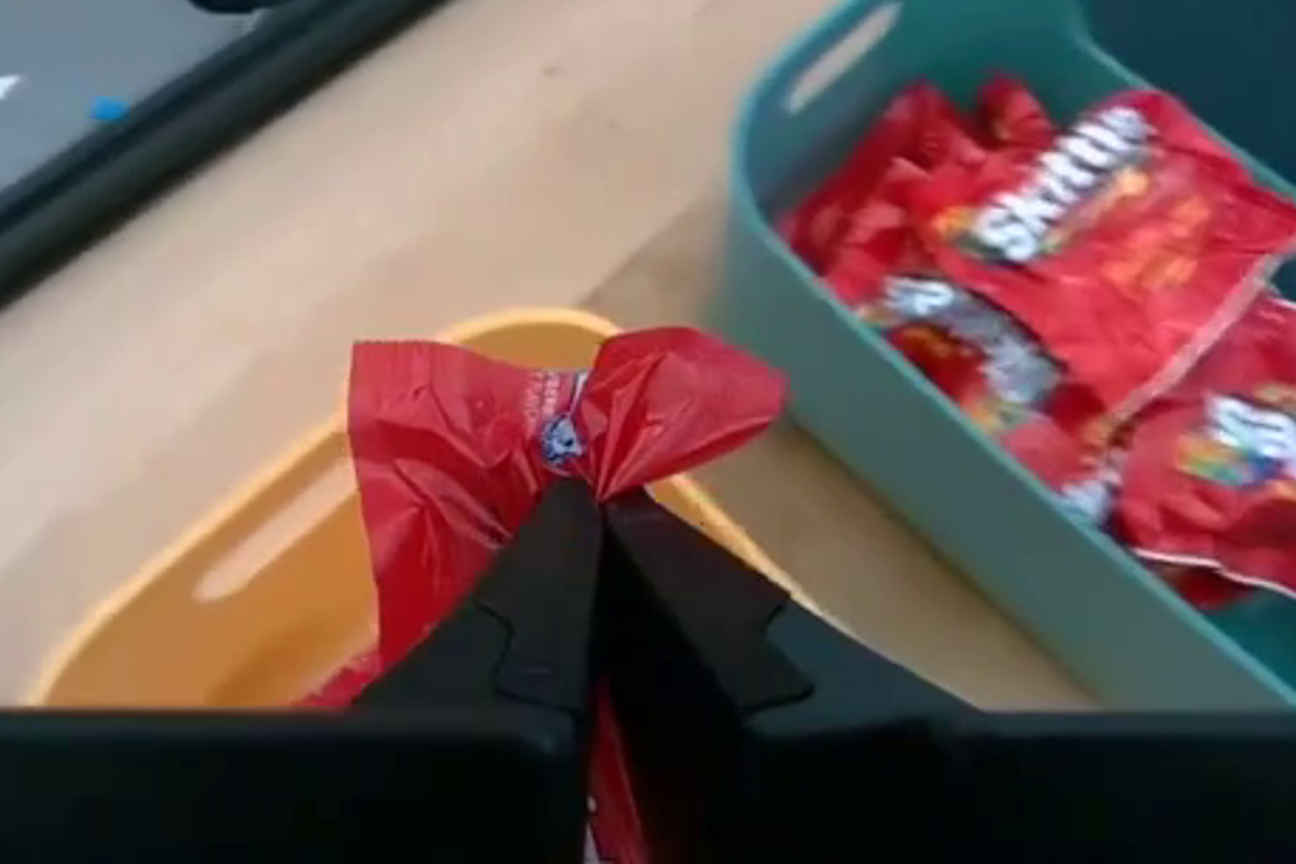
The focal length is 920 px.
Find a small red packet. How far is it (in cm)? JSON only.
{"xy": [1119, 232], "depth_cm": 21.9}
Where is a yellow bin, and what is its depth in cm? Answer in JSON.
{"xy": [241, 619], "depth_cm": 19.2}
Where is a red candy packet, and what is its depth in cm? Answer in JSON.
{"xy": [1269, 472], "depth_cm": 20.9}
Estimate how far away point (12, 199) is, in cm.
26.1
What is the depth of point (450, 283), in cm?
27.4
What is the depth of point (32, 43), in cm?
129.3
